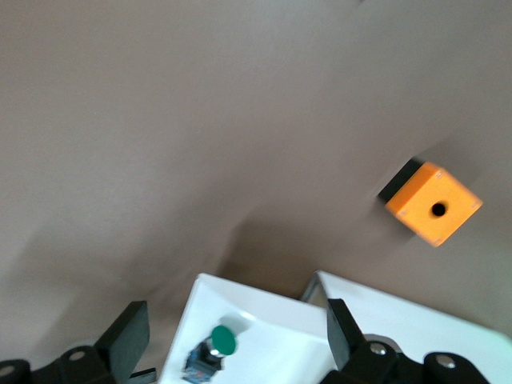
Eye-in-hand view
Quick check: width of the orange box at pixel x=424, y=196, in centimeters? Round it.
about 10 centimeters
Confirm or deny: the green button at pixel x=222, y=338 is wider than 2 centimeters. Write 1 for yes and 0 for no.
1
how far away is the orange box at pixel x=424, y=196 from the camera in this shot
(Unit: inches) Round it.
about 14 inches
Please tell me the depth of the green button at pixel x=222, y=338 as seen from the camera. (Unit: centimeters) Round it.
about 38 centimeters
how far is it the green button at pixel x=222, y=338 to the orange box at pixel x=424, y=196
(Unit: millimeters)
about 299 millimeters
